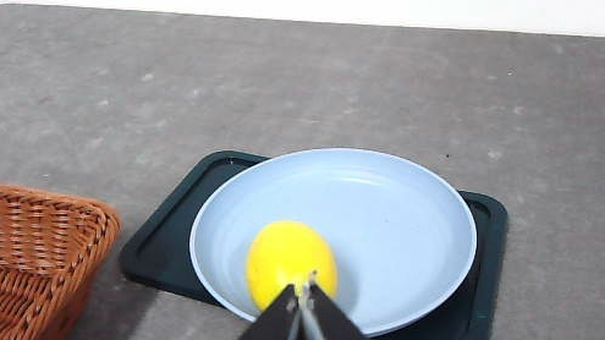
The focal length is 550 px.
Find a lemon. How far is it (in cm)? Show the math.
Location: (290, 259)
Opposite edges: (245, 270), (333, 253)
Span in the image = √((333 - 245)² + (270 - 253)²) = 90 px
Physical span ≈ 5.5 cm
Depth = focal length · physical span / span in the image = 550 · 5.5 / 90 = 33.6 cm
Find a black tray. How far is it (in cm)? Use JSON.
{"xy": [466, 329], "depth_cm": 34.6}
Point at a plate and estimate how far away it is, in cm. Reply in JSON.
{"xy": [390, 218], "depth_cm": 42.2}
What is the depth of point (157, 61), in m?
0.716
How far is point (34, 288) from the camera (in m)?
0.399
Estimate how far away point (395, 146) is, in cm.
52.3
